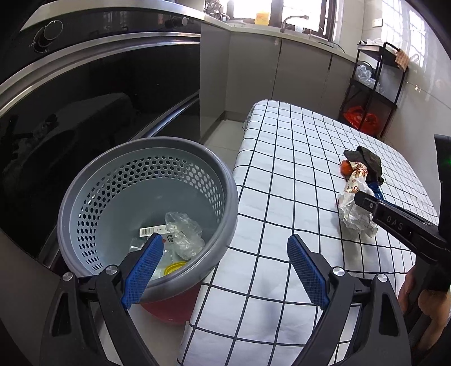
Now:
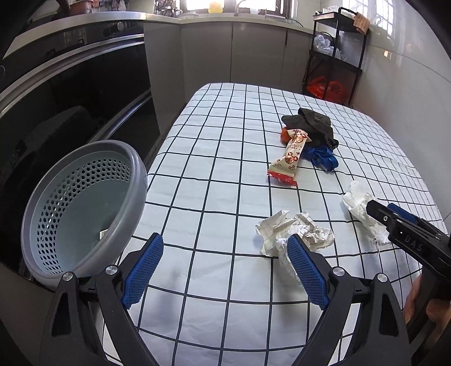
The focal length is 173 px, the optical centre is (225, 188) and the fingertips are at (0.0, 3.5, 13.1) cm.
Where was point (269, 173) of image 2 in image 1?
[339, 201]
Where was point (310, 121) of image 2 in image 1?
[367, 160]
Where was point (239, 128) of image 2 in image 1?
[306, 154]
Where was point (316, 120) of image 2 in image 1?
[371, 159]
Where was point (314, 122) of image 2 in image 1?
[369, 161]
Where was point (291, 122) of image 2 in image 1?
[352, 157]
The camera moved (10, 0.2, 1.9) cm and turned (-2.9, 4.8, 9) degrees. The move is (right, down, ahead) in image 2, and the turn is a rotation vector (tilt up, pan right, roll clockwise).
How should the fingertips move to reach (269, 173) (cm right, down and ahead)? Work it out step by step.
In image 1: (339, 201)
Lens distortion: too large to triangulate
Depth by eye ≈ 21.6 cm
Right of the camera ≈ 5.6 cm
Down from the camera ≈ -2.0 cm
Offset = (right, down, depth) - fingertips = (5.6, -2.0, 21.6) - (0.0, 3.5, 13.1) = (5.6, -5.5, 8.5) cm
If I closed now, would that point be between the fingertips? no
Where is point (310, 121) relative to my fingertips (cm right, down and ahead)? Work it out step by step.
In image 1: (367, 160)
Lens distortion: too large to triangulate
Depth by eye ≈ 25.2 cm
Right of the camera ≈ 14.3 cm
Down from the camera ≈ -11.3 cm
Offset = (right, down, depth) - fingertips = (14.3, -11.3, 25.2) - (0.0, 3.5, 13.1) = (14.3, -14.8, 12.1) cm
If I closed now, would that point be between the fingertips? no
